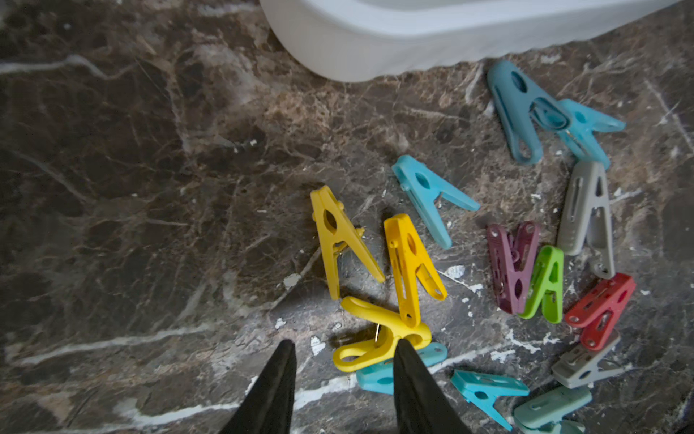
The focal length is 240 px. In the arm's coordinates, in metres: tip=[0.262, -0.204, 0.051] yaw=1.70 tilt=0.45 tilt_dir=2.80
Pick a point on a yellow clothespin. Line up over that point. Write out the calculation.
Yellow clothespin: pixel (378, 337)
Where the gripper would land: (326, 306)
Error right in the image ≈ 0.031 m
Error up in the image ≈ -0.019 m
Image right, in the arm's axes = (cos(yaw), sin(yaw)) = (cos(1.70), sin(1.70)) = (-0.129, 0.992)
Image up, in the arm's axes = (-sin(yaw), cos(yaw)) = (-0.992, -0.129)
Move = error right × image right + error up × image up = 0.031 × (-0.129, 0.992) + (-0.019) × (-0.992, -0.129) = (0.015, 0.033) m
Goal = tip + move = (0.262, -0.204) + (0.015, 0.033) = (0.277, -0.171) m
Distance to move = √(0.015² + 0.033²) = 0.036 m
Lined up before the move (within 0.02 m)? 0.036 ≥ 0.02, so no
